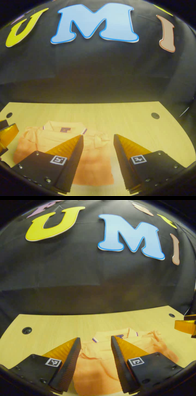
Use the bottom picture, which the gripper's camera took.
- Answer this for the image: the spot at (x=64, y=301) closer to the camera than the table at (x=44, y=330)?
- No.
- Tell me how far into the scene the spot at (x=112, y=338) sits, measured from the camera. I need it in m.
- That's 0.130 m.
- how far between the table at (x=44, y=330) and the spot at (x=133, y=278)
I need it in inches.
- roughly 21.8 in
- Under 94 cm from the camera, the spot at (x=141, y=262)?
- Yes.
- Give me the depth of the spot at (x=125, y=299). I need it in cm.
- Around 48.5 cm.
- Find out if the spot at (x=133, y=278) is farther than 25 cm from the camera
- Yes.
